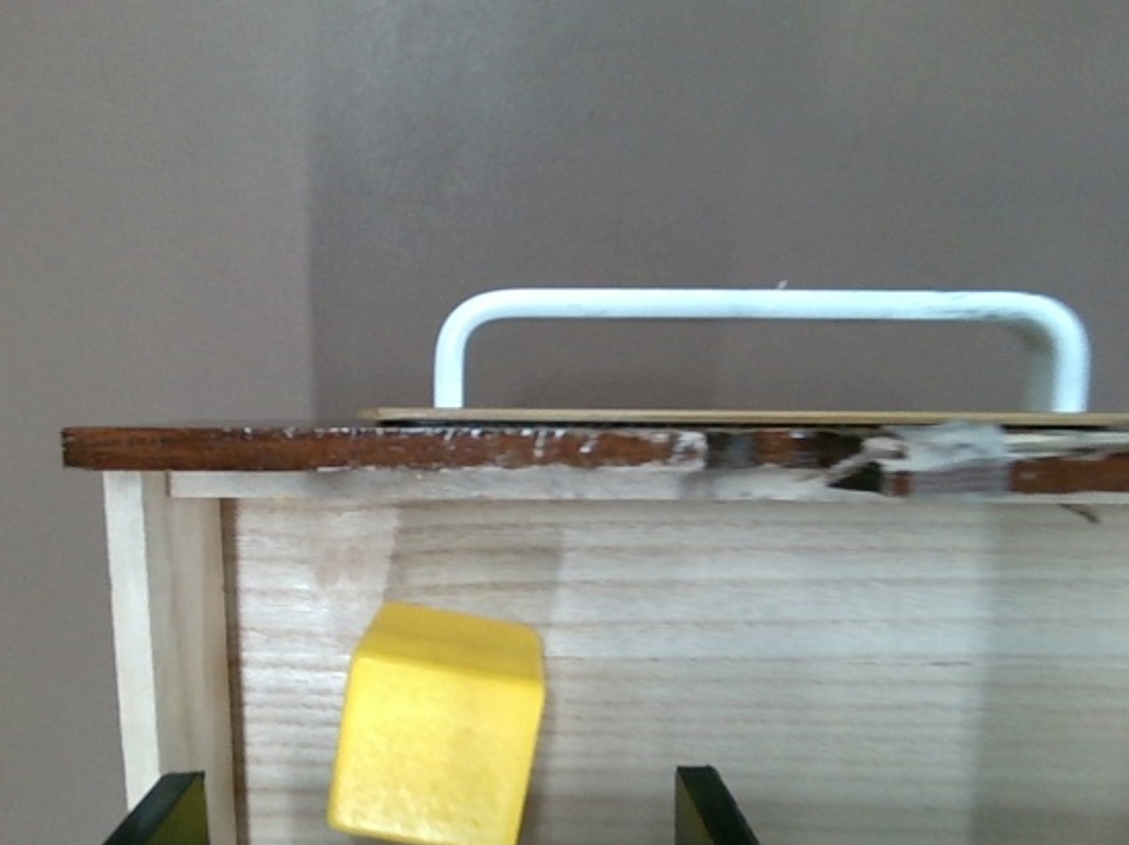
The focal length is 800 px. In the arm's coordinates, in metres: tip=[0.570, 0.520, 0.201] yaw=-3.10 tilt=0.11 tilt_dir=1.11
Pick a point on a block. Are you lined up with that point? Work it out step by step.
Block: pixel (439, 728)
Where the gripper would land: (457, 703)
Error right in the image ≈ -0.004 m
Error up in the image ≈ -0.007 m
Image right, in the arm's axes = (cos(yaw), sin(yaw)) = (cos(-3.10), sin(-3.10)) = (-0.999, -0.042)
Image up, in the arm's axes = (-sin(yaw), cos(yaw)) = (0.042, -0.999)
Move = error right * image right + error up * image up = -0.004 * (-0.999, -0.042) + (-0.007) * (0.042, -0.999) = (0.004, 0.007) m
Goal = tip + move = (0.570, 0.520) + (0.004, 0.007) = (0.574, 0.527) m
Length of the move = sqrt(0.004^2 + 0.007^2) = 0.008 m
Lined up (within 0.02 m)? 0.008 < 0.02, so yes
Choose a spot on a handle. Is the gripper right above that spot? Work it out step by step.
Handle: pixel (757, 307)
Where the gripper would land: (457, 703)
Error right in the image ≈ 0.075 m
Error up in the image ≈ 0.096 m
Image right, in the arm's axes = (cos(yaw), sin(yaw)) = (cos(-3.10), sin(-3.10)) = (-0.999, -0.042)
Image up, in the arm's axes = (-sin(yaw), cos(yaw)) = (0.042, -0.999)
Move = error right * image right + error up * image up = 0.075 * (-0.999, -0.042) + 0.096 * (0.042, -0.999) = (-0.071, -0.099) m
Goal = tip + move = (0.570, 0.520) + (-0.071, -0.099) = (0.499, 0.421) m
Length of the move = sqrt((-0.071)^2 + (-0.099)^2) = 0.122 m
Lined up (within 0.02 m)? 0.122 >= 0.02, so no
